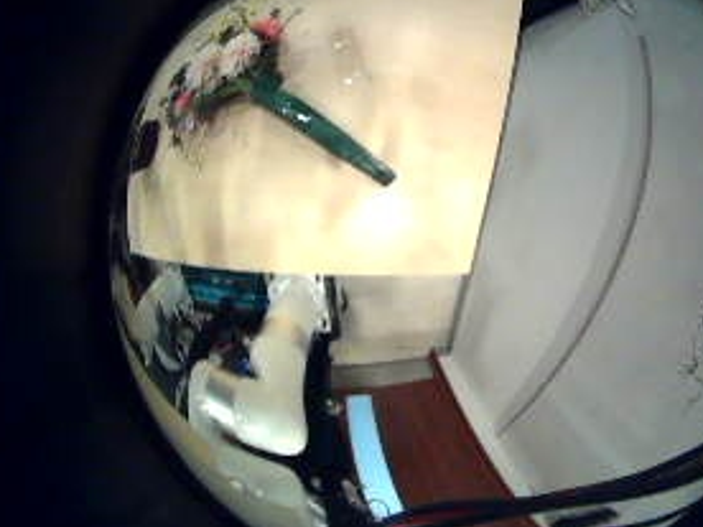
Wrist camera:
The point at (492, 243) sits 851 millimetres from the camera.
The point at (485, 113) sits 210 millimetres from the camera.
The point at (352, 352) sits 1563 millimetres from the camera.
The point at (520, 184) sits 599 millimetres from the camera.
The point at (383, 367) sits 1545 millimetres from the camera.
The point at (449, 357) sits 1364 millimetres from the camera.
